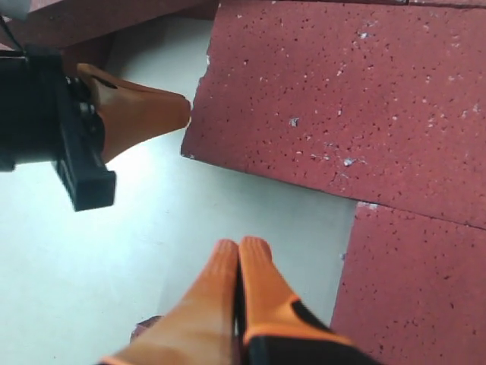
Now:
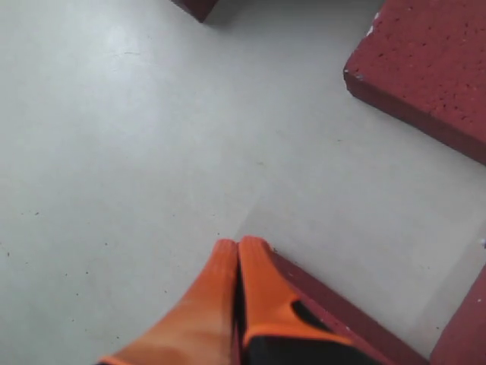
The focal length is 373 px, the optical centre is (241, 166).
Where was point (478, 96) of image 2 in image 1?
[273, 147]
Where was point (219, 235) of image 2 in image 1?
[143, 318]
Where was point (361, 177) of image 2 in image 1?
[237, 230]
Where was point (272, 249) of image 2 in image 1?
hidden
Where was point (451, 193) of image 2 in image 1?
[305, 222]
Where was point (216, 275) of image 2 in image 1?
on the gripper
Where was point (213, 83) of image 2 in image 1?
hidden
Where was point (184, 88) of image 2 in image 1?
hidden
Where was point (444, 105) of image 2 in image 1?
[253, 161]
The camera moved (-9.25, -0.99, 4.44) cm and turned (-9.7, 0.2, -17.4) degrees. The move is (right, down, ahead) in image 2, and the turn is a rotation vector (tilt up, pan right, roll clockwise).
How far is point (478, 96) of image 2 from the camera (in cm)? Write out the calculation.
Match in image 1: (273, 147)
Lens distortion: small
With the camera's turn undone = (273, 147) rotated by (9.7, -0.2, 17.4) degrees = (286, 94)
Parallax in x = 286 - 478 = -192 px
Pixels from centre = 286 - 241 = 45 px
Depth = (focal length * move right - pixels from centre * move ahead) / parallax = (373 * (-9.25) - 45 * 4.44) / (-192) = (-3450.25 - 199.8) / (-192) = -3650.05 / (-192) = 19.0 cm
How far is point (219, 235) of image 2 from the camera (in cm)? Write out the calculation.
Match in image 1: (143, 318)
Lens distortion: small
With the camera's turn undone = (143, 318) rotated by (9.7, -0.2, 17.4) degrees = (116, 215)
Parallax in x = 116 - 219 = -103 px
Pixels from centre = 116 - 241 = -125 px
Depth = (focal length * move right - pixels from centre * move ahead) / parallax = (373 * (-9.25) - (-125) * 4.44) / (-103) = (-3450.25 - (-555)) / (-103) = -2895.25 / (-103) = 28.1 cm
